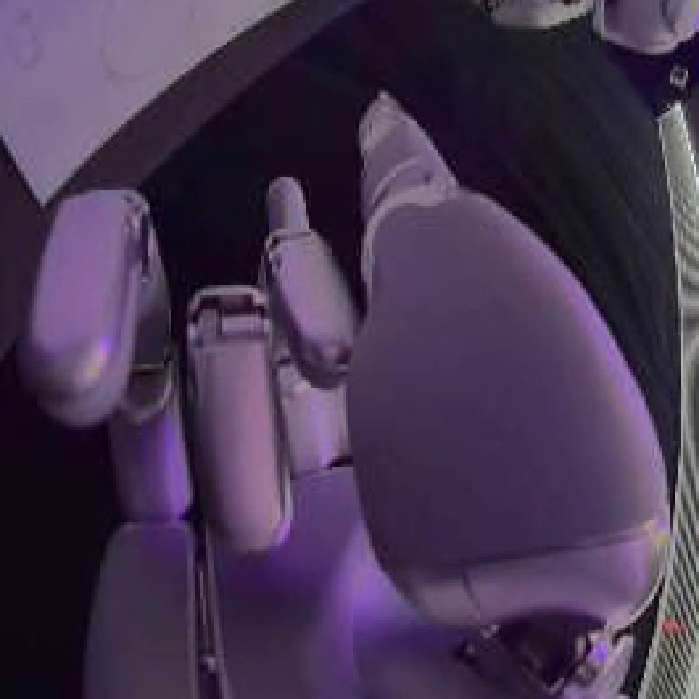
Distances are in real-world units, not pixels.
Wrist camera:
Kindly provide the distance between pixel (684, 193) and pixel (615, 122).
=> Just about 25.6 inches.
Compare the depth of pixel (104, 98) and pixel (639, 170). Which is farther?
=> That would be pixel (639, 170).
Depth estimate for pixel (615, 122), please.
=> I'd estimate 49.7 inches.
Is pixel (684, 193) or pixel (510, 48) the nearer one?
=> Pixel (510, 48) sits closer.
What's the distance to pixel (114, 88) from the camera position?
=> Somewhere near 5.9 inches.
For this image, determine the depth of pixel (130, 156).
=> I'd say 8.7 inches.
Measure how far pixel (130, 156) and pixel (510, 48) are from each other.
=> ~49.5 inches
